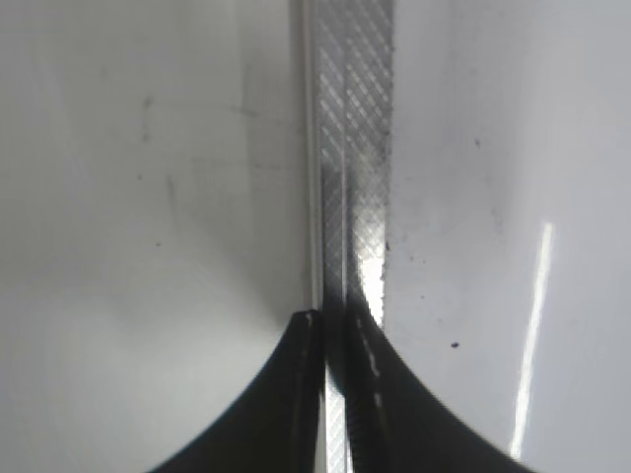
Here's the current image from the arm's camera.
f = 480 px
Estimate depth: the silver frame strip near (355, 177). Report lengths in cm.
11.4

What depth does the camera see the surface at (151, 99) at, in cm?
10.3

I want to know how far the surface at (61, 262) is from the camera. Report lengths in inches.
4.4

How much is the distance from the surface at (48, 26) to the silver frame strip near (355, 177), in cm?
7.0

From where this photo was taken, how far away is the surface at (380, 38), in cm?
10.4

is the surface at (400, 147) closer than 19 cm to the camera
yes

